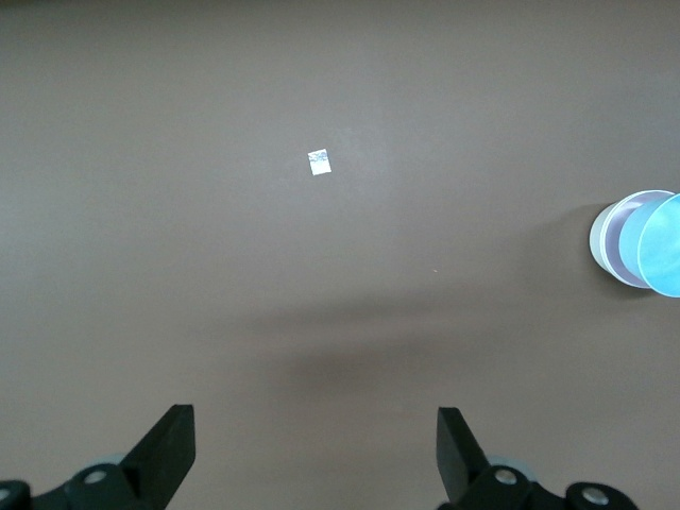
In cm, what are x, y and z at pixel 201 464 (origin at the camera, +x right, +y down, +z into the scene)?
(-20.1, 29.1, 57.9)

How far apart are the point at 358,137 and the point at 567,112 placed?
271mm

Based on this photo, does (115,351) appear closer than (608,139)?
No

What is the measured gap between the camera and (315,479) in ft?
1.896

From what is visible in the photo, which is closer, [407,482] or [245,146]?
[245,146]

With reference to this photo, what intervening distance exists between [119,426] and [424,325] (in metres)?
0.450

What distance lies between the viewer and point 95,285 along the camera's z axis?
0.557 meters

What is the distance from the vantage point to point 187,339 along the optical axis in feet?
1.842

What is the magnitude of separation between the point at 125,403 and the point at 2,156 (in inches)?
14.57

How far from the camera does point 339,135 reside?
53.3cm

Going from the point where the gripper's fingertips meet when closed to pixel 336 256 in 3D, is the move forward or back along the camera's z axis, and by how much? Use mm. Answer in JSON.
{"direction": "forward", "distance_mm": 383}

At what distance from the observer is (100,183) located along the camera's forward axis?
54.4 centimetres

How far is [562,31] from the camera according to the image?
51.6 cm

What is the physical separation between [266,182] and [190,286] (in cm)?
17.3

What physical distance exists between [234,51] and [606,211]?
1.700 ft

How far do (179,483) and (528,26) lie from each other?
1.981 feet

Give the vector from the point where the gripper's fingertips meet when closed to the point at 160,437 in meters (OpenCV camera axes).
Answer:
(-0.045, -0.008, -0.039)

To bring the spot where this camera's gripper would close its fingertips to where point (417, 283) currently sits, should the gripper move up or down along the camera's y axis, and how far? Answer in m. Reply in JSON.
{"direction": "up", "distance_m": 0.031}

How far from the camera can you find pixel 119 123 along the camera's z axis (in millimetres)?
536

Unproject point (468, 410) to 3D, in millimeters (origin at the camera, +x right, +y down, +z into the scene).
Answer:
(172, 208, 564)

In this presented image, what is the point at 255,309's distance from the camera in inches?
21.88

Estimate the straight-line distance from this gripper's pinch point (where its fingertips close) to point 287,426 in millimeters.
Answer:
446

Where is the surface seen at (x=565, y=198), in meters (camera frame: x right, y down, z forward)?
(0.291, -0.081, 0.535)

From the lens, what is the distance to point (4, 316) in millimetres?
563
